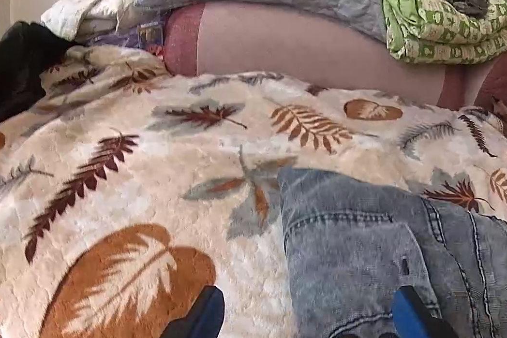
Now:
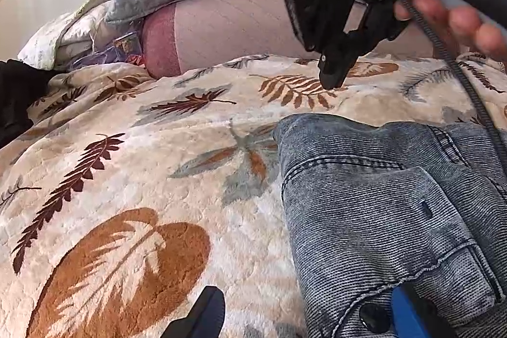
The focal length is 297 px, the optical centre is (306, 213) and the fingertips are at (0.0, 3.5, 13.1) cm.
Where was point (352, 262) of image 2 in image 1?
[336, 303]
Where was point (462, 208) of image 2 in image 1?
[434, 279]
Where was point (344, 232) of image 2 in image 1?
[334, 278]
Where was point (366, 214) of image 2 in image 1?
[355, 263]
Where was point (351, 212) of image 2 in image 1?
[343, 261]
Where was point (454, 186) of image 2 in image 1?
[431, 257]
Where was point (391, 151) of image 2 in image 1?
[383, 206]
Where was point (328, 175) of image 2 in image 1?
[326, 230]
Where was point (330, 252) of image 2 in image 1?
[319, 294]
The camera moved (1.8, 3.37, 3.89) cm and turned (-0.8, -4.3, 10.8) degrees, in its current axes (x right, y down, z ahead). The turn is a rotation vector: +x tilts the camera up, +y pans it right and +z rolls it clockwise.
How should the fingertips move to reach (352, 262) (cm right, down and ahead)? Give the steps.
Same point in image 1: (336, 303)
Lens distortion: too large to triangulate
Depth by eye ≈ 12.9 cm
Right of the camera = (x - centre x) · depth / focal length = (352 - 306) · 12.9 / 297 = 2.0 cm
Down from the camera = (y - centre y) · depth / focal length = (262 - 213) · 12.9 / 297 = 2.1 cm
From the fingertips = (right, down, depth) - fingertips = (2.0, 2.1, 12.9) - (0.0, 3.5, 13.1) = (2.0, -1.4, -0.2) cm
Would closing now pinch that exact spot? maybe
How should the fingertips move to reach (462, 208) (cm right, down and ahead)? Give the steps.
Same point in image 1: (434, 279)
Lens distortion: too large to triangulate
Depth by eye ≈ 14.5 cm
Right of the camera ≈ 8.5 cm
Down from the camera ≈ -0.3 cm
From the fingertips = (right, down, depth) - fingertips = (8.5, -0.3, 14.5) - (0.0, 3.5, 13.1) = (8.5, -3.8, 1.4) cm
Would closing now pinch that exact spot? no
